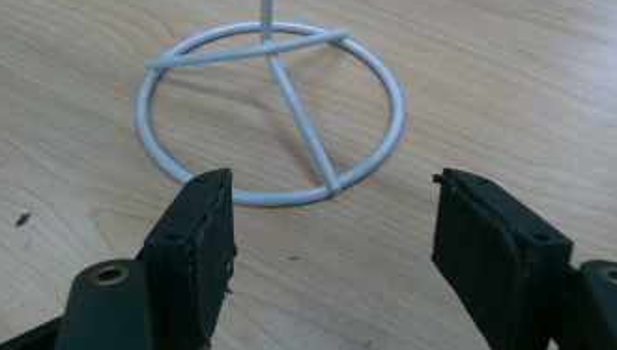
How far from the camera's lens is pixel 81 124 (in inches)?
7.67

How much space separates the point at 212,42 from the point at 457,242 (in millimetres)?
199

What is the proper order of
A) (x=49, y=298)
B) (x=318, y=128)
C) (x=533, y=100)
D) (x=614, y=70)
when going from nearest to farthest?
(x=49, y=298), (x=318, y=128), (x=533, y=100), (x=614, y=70)

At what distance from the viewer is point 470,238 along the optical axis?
0.292 ft

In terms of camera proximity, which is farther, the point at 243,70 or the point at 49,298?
the point at 243,70

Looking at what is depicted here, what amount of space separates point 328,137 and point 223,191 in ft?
0.375

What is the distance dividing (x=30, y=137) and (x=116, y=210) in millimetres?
65

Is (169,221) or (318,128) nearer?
(169,221)

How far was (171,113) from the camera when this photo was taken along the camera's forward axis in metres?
0.203

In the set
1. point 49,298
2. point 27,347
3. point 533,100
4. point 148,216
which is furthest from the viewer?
point 533,100

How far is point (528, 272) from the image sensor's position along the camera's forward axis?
2.80 inches

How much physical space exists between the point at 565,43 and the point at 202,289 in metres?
0.288

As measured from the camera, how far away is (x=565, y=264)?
0.071 m

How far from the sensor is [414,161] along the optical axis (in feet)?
0.632

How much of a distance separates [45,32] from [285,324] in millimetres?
226

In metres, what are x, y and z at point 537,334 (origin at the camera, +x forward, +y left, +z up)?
(0.075, -0.042, -0.029)

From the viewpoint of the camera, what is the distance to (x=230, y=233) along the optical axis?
9.8cm

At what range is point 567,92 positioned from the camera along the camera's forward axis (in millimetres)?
233

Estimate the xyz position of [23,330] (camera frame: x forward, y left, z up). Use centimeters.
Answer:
(13.5, 9.6, -5.3)

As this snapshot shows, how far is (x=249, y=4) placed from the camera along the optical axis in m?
0.271

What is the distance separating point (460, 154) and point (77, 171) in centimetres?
17.8

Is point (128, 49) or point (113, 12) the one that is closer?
point (128, 49)

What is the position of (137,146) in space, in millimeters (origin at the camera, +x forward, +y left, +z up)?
(188, 80, 13)
